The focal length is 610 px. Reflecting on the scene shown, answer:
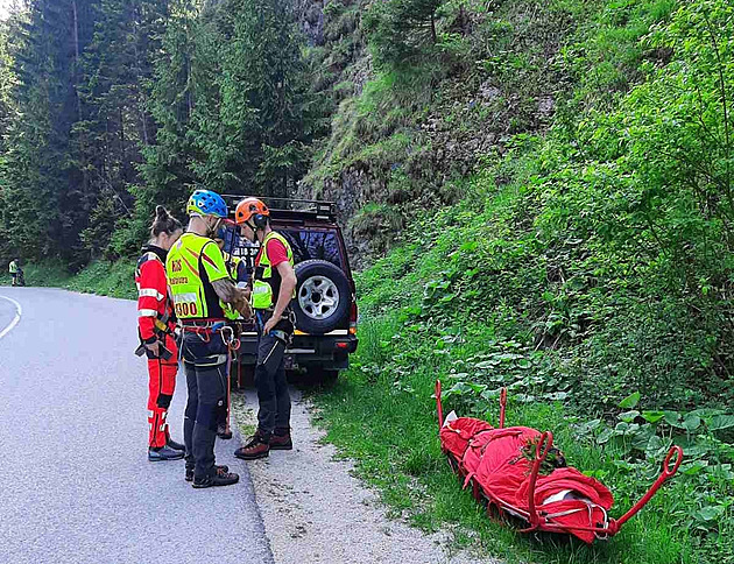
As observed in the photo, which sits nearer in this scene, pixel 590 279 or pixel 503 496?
pixel 503 496

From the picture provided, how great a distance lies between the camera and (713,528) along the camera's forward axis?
12.7 ft

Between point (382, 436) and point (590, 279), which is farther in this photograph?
point (590, 279)

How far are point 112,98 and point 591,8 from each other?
31.8 m

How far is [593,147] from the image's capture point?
574cm

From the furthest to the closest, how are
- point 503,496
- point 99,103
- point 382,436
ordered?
point 99,103 → point 382,436 → point 503,496

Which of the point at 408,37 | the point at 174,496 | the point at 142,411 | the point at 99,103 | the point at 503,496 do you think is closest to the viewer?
the point at 503,496

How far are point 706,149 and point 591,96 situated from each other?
6601 mm

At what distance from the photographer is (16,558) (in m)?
3.79

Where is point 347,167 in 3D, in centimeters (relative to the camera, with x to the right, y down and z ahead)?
(-53, -319, 1694)

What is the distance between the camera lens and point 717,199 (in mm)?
5367

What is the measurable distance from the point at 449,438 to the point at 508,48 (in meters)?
12.1

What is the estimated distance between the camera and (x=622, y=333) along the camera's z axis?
21.2 ft

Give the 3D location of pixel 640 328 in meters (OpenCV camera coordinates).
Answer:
(2.83, 0.48, 6.30)

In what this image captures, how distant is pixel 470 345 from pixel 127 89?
1405 inches

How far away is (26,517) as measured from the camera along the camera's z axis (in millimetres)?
4367

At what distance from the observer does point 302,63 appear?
2169 centimetres

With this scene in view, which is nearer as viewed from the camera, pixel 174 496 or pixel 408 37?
pixel 174 496

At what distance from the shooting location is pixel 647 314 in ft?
20.4

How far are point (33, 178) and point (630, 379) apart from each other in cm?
3961

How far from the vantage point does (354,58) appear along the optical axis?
23062mm

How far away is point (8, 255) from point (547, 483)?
49.3 metres

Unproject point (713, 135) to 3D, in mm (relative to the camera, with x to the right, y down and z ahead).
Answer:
(2865, -1209, 5039)
